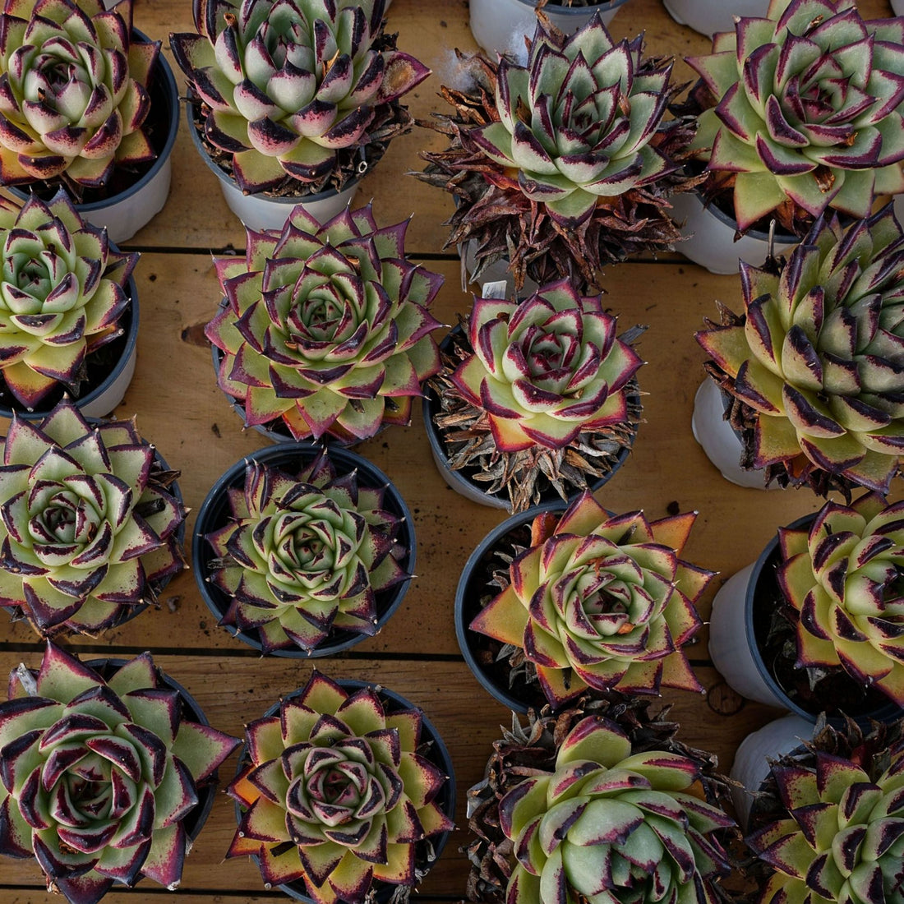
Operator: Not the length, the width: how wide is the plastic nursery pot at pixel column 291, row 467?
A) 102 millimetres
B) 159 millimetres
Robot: A
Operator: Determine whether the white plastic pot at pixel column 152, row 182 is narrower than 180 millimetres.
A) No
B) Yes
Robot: B
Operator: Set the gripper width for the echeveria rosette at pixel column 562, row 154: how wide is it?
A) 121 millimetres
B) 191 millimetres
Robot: A
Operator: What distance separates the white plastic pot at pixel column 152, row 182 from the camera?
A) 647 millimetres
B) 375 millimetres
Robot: A
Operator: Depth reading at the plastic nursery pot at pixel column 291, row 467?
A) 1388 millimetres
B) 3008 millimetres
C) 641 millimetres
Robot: C
